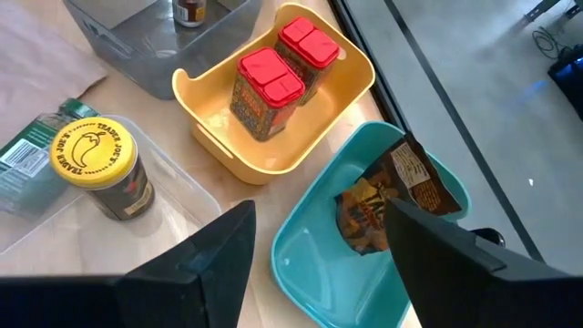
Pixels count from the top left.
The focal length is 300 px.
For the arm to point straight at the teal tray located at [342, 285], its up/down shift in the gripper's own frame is 18 cm down.
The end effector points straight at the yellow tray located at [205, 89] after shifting 11 cm left and 2 cm up.
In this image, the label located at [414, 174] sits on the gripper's right.
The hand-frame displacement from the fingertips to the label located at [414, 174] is 11 cm right, 5 cm down and 16 cm forward.
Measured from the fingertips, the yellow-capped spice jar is 16 cm away.
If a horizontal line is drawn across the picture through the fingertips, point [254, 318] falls below it.
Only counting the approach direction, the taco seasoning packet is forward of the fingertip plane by 14 cm.
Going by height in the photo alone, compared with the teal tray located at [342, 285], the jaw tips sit higher.
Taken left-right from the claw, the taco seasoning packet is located 7 cm right.
